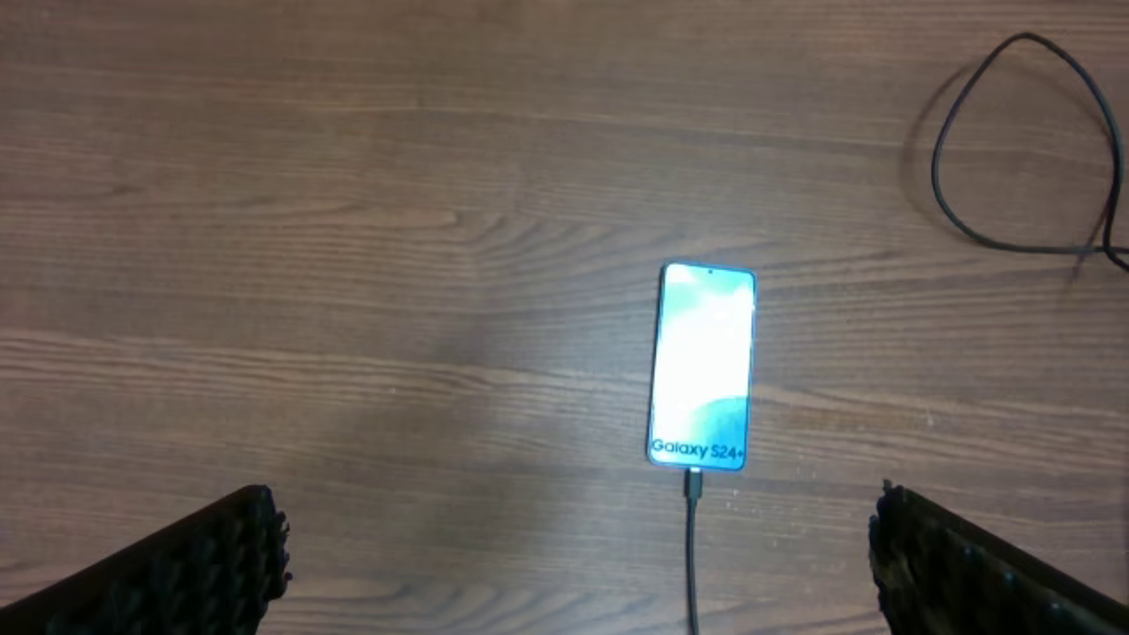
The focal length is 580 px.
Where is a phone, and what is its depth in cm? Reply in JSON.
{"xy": [708, 293], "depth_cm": 45.3}
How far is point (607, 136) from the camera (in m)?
0.479
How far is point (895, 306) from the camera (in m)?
0.469
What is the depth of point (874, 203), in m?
0.482
